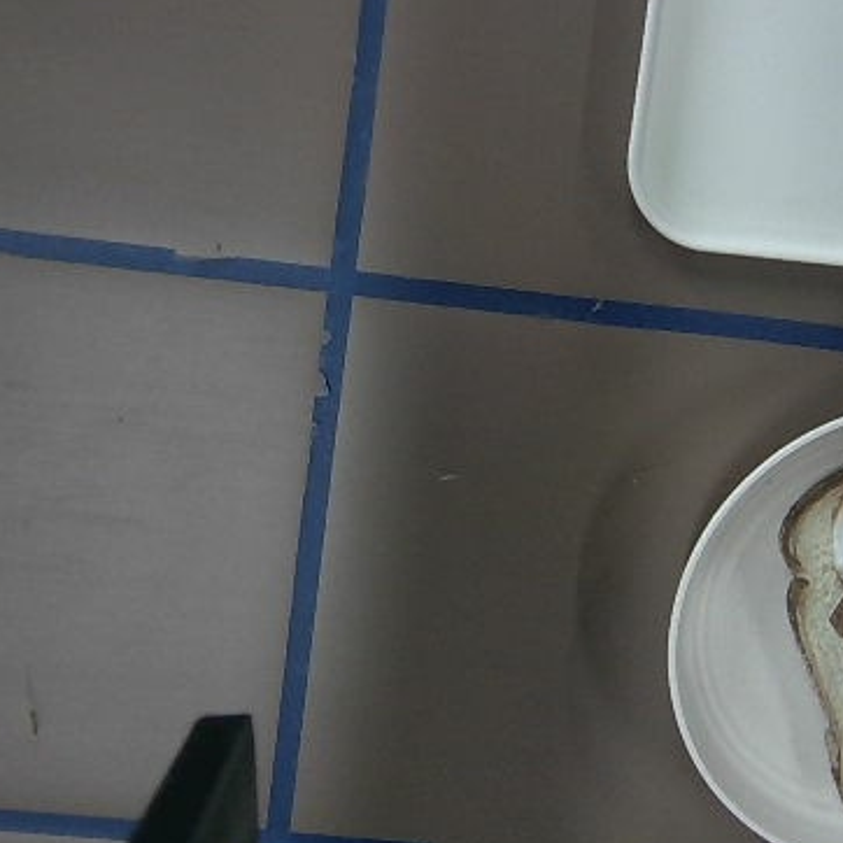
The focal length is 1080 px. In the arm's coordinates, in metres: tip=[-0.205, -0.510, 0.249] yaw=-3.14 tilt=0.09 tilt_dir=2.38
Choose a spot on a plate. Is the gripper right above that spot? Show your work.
Plate: at (732, 702)
Spot straight below the gripper: (478, 393)
Gap right in the picture ≈ 0.102 m
Gap up in the picture ≈ -0.129 m
Picture right, in the arm's axes = (cos(yaw), sin(yaw)) = (cos(-3.14), sin(-3.14)) = (-1.000, -0.002)
Picture up, in the arm's axes = (-sin(yaw), cos(yaw)) = (0.002, -1.000)
Move = gap right × picture right + gap up × picture up = 0.102 × (-1.000, -0.002) + (-0.129) × (0.002, -1.000) = (-0.102, 0.129) m
Target = tip + move = (-0.205, -0.510) + (-0.102, 0.129) = (-0.307, -0.381) m
Distance to move = √((-0.102)² + 0.129²) = 0.164 m
Lined up (within 0.02 m)? 0.164 ≥ 0.02, so no
